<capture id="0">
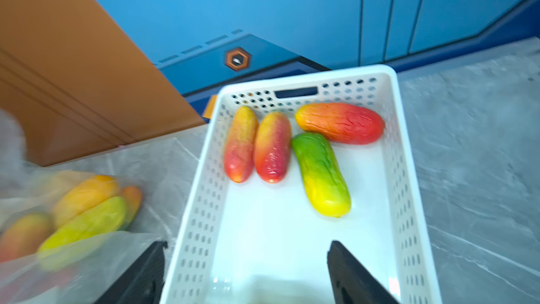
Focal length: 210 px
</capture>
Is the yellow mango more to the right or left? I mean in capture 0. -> Left
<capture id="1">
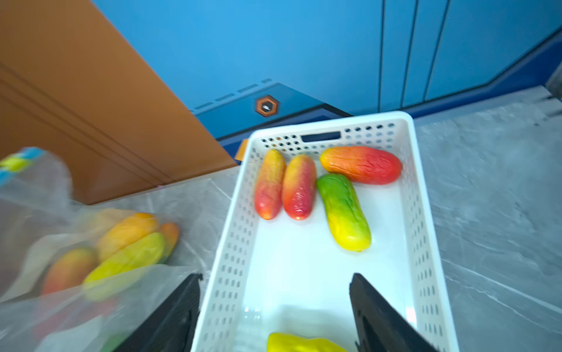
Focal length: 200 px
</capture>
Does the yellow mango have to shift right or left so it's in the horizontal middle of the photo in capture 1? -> Right
